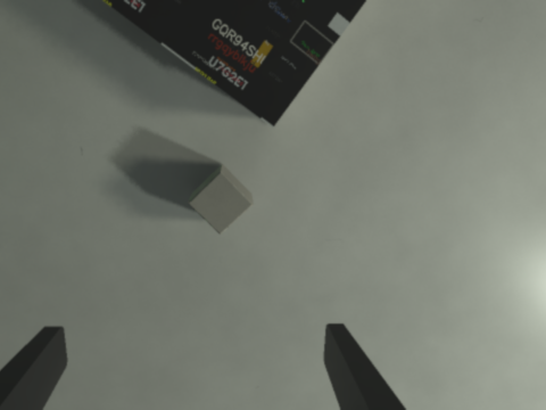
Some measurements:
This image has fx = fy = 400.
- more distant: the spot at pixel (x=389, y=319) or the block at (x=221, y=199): The spot at pixel (x=389, y=319)
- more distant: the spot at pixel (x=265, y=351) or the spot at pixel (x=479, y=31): The spot at pixel (x=265, y=351)
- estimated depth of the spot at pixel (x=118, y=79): 19.9 centimeters
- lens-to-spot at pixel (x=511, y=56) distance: 21.5 centimeters
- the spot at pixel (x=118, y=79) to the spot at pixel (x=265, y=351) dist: 18.0 centimeters
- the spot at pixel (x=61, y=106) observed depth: 20.0 centimeters
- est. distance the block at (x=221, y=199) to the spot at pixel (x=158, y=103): 6.2 centimeters
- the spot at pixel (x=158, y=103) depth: 20.4 centimeters
